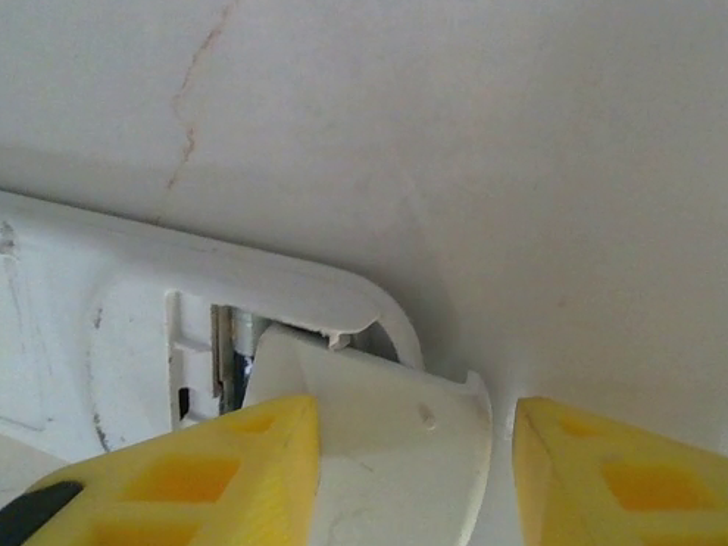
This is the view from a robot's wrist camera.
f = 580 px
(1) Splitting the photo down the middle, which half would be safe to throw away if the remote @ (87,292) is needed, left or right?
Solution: right
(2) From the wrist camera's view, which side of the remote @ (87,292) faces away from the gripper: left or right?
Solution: left
